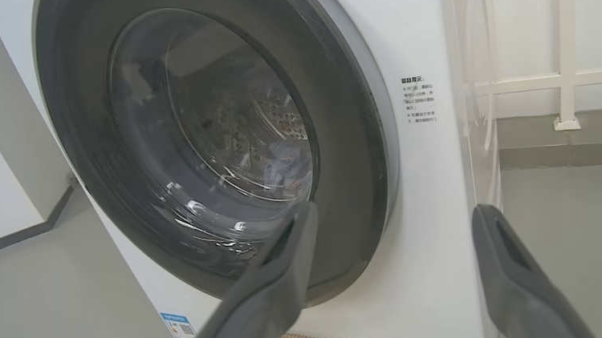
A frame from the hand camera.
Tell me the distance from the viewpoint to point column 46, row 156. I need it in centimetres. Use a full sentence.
Relative to the camera, point column 46, row 156 sits at a depth of 178.0 cm.
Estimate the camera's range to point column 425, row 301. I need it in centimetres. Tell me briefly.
Point column 425, row 301 sits 46.1 cm from the camera.
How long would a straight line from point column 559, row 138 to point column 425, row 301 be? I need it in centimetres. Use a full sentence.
The actual distance between point column 559, row 138 and point column 425, row 301 is close to 80.1 cm.
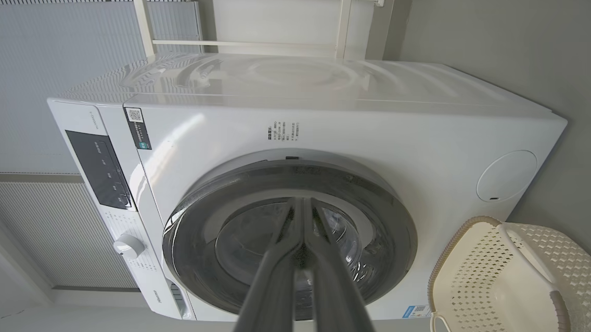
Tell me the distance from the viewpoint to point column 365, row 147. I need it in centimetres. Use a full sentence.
Relative to the camera, point column 365, row 147 sits at a depth of 38.3 cm.
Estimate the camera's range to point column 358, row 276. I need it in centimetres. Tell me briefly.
Point column 358, row 276 sits 50.5 cm from the camera.
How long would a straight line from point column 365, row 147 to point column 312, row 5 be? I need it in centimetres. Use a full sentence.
The actual distance between point column 365, row 147 and point column 312, row 5 is close to 90.7 cm.
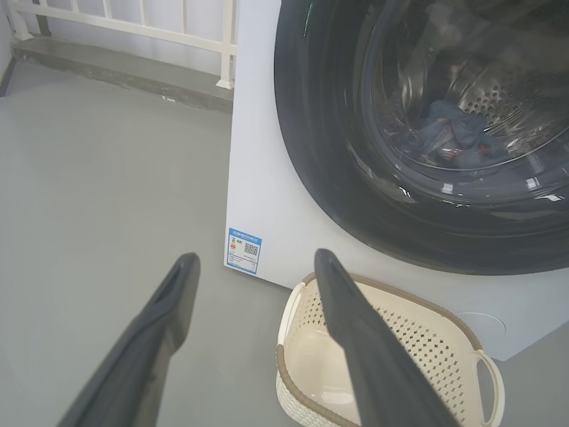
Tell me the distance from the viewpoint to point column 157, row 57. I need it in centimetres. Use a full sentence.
Relative to the camera, point column 157, row 57 sits at a depth of 113.4 cm.
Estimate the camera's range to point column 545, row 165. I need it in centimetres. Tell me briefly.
Point column 545, row 165 sits 35.8 cm from the camera.
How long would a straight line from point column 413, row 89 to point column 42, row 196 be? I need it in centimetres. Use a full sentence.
The actual distance between point column 413, row 89 and point column 42, row 196 is close to 83.7 cm.
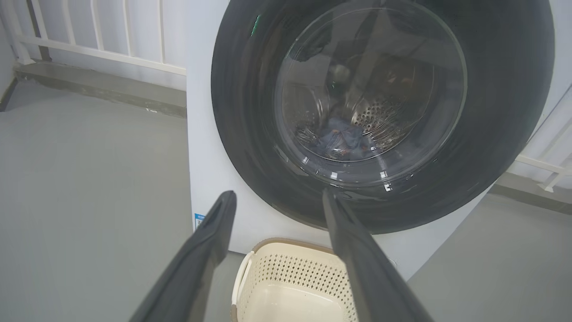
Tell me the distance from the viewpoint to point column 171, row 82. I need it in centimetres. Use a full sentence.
Relative to the camera, point column 171, row 82 sits at a depth of 113.4 cm.
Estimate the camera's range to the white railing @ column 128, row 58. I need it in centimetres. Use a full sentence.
The white railing @ column 128, row 58 sits 101.1 cm from the camera.
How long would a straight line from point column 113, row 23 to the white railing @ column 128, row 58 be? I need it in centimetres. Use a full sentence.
The actual distance between point column 113, row 23 and the white railing @ column 128, row 58 is close to 15.4 cm.
